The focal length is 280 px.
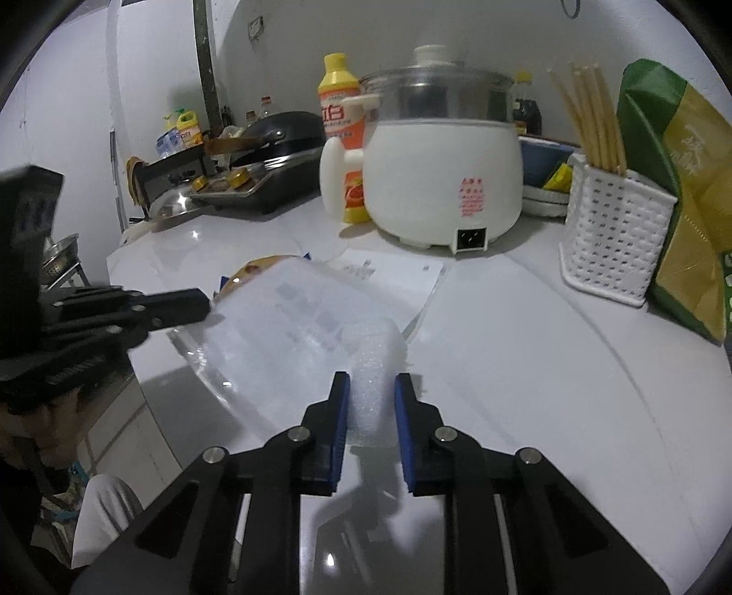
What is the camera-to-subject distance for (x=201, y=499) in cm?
4.5

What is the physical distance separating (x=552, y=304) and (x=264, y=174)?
0.46 m

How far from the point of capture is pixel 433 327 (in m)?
0.20

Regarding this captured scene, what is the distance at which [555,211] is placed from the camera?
31.4 centimetres

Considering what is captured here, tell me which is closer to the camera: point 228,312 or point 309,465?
point 309,465

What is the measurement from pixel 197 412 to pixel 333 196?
0.25 metres

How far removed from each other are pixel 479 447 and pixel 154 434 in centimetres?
135.8

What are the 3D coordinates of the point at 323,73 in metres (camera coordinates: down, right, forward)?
(-0.680, -0.137, 0.600)

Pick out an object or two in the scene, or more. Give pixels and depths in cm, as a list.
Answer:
- white foam scrap (373, 366): 11.6 cm
- white counter (526, 366): 16.2 cm

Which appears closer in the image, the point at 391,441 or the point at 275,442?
the point at 275,442

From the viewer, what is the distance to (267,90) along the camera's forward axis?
2.435ft

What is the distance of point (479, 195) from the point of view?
224 mm

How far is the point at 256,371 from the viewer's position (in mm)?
155

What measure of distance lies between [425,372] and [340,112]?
0.30m

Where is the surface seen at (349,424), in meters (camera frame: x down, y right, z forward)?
(0.047, -0.008, 0.106)

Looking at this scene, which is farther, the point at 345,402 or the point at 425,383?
the point at 425,383

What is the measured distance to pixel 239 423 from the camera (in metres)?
0.15

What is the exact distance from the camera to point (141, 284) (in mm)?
341
